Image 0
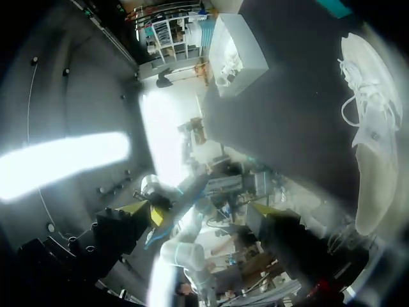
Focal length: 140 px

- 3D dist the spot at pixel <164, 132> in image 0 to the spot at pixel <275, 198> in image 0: 3.8 m
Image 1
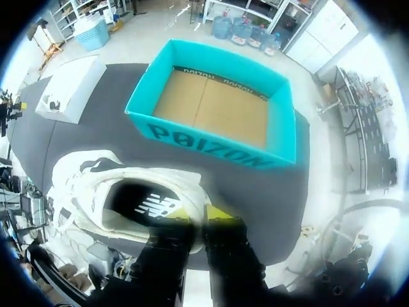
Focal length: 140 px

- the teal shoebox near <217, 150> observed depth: 0.3 m
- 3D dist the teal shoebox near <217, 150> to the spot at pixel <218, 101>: 0.2 m
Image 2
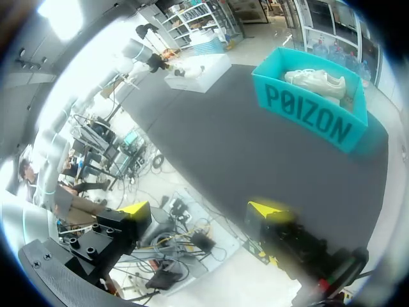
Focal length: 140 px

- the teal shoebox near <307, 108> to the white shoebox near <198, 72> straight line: 0.6 m
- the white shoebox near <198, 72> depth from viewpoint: 0.6 m
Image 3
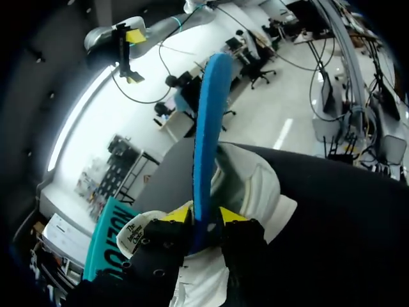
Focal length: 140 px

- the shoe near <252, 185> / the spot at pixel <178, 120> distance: 3.0 m
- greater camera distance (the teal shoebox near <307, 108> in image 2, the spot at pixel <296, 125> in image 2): the spot at pixel <296, 125> in image 2
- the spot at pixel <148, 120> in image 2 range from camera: 0.8 m
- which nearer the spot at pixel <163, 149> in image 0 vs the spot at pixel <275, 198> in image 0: the spot at pixel <275, 198> in image 0
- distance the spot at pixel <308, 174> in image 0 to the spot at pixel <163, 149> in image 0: 4.4 m
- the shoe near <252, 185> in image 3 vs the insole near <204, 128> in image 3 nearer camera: the insole
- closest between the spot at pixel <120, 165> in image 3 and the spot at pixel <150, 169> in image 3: the spot at pixel <120, 165> in image 3
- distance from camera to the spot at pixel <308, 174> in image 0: 0.3 m
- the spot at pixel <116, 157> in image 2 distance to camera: 1.8 m
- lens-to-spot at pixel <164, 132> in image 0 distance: 4.4 m
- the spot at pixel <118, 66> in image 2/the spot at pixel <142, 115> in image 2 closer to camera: the spot at pixel <118, 66> in image 2
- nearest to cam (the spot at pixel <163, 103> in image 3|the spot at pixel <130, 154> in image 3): the spot at pixel <130, 154> in image 3
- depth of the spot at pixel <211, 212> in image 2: 1.1 m
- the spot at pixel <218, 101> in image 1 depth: 0.4 m
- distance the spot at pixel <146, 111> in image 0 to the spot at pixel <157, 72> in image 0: 1.6 m
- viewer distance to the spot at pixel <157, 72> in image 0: 4.2 m
